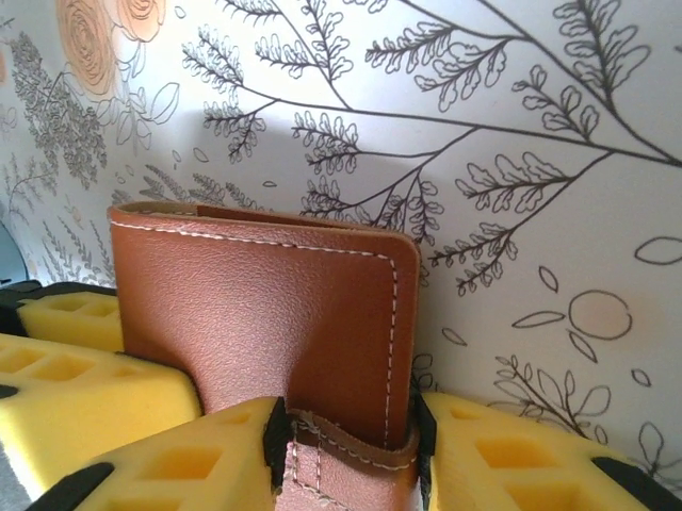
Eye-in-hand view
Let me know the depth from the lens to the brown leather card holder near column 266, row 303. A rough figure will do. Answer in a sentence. The camera is separated from the brown leather card holder by 9 centimeters.
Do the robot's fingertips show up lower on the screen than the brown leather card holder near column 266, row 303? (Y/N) Y.
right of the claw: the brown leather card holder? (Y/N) N
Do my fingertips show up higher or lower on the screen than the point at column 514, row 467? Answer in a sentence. The fingertips are higher in the photo.
